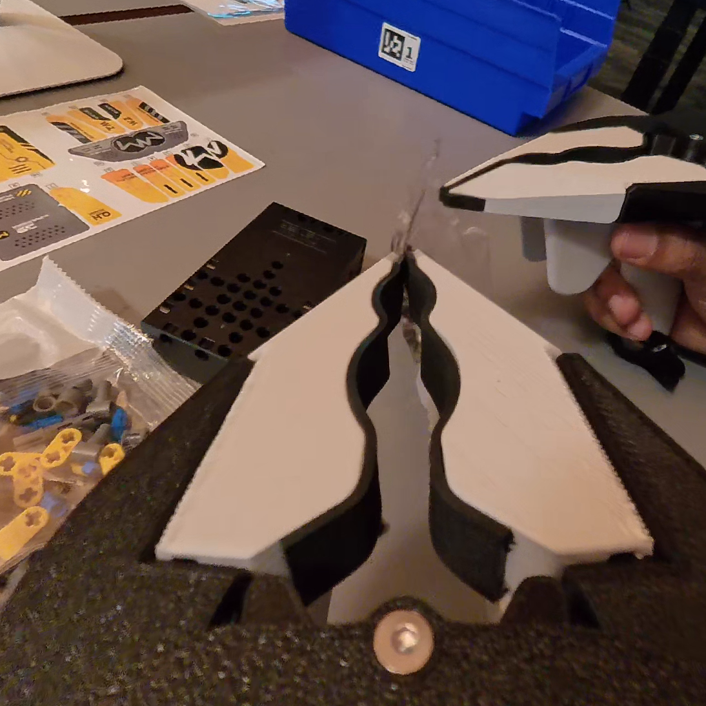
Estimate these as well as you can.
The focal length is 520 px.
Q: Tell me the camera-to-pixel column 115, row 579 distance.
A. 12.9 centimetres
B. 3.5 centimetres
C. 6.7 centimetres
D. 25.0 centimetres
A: C
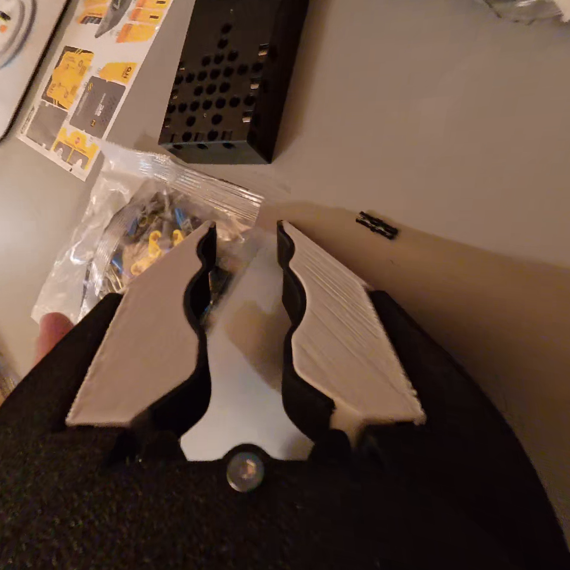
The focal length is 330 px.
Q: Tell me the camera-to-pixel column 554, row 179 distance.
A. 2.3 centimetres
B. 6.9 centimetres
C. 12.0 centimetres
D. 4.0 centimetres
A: C
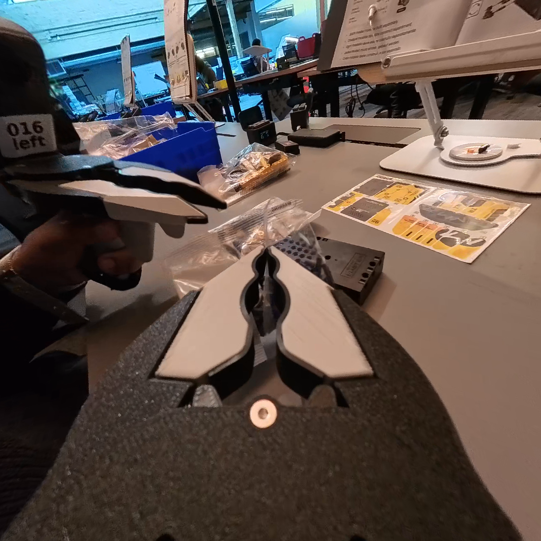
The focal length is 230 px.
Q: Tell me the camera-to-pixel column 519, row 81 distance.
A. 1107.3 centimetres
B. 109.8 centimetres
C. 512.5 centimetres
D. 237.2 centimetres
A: D
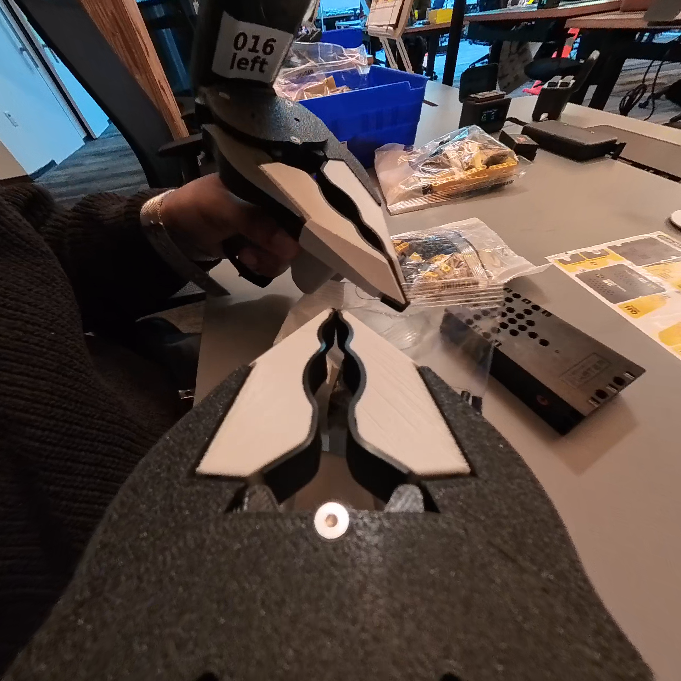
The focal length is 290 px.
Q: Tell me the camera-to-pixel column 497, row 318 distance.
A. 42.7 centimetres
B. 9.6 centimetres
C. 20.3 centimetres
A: C
